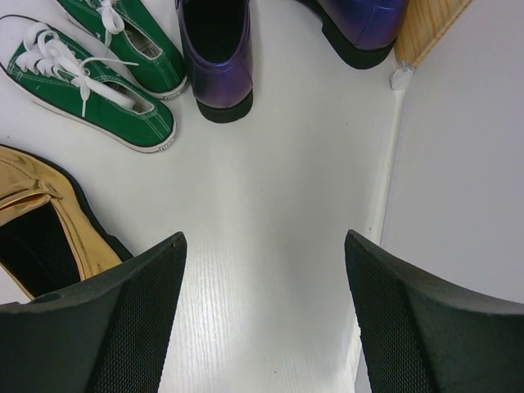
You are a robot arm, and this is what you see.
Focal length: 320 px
If the purple shoe near [215, 32] were picked up and set down at the sneaker near [70, 82], it would have traveled across the image to the left.
The shiny gold shoe near [55, 246] is, relative to the gripper in this image, on the left.
The shiny gold shoe near [55, 246] is the target; the vertical direction the sneaker near [70, 82] needs to travel in the image is down.
Considering only the image's vertical axis, the way the shiny gold shoe near [55, 246] lies from the purple shoe near [215, 32] is down.
